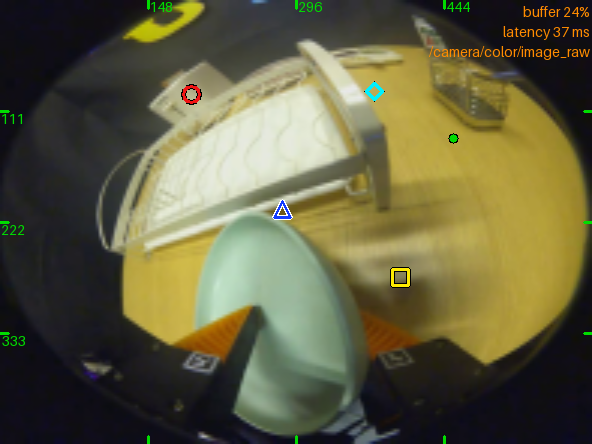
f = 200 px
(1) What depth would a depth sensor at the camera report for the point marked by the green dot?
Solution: 5.7 inches
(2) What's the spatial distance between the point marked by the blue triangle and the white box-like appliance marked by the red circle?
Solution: 14.9 inches
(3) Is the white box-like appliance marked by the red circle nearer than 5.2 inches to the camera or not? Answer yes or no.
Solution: No
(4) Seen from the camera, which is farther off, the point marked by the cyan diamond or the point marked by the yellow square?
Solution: The point marked by the cyan diamond
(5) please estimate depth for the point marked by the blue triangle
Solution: 8.0 inches
